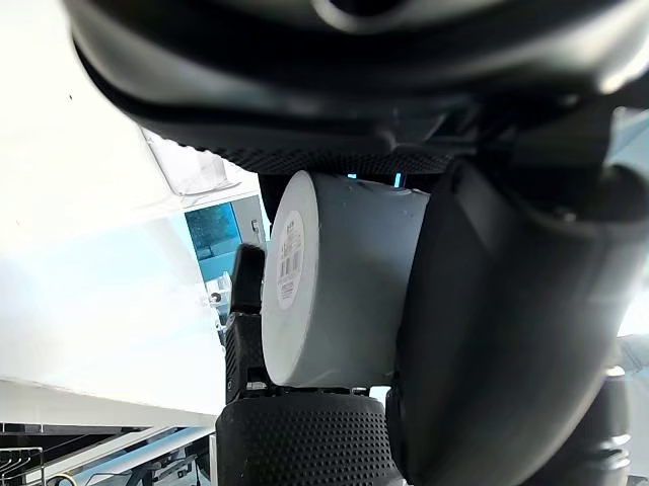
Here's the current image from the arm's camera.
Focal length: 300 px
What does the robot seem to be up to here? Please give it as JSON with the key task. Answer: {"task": "gripping a grey cylindrical object with a robotic hand"}
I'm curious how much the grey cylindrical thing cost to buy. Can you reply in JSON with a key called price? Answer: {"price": "can't tell from the photo"}
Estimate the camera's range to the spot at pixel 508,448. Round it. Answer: Approximately 2 in.
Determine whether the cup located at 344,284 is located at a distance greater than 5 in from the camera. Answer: No.
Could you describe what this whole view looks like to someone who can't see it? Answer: A close-up view shows black robotic fingers with textured pads around a smooth grey cylindrical object that has a round barcode sticker on its flat end. A bright white surface fills much of the left side. Bits of blue and some cluttered equipment show in the background.
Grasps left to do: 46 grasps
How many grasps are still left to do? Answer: 46 grasps
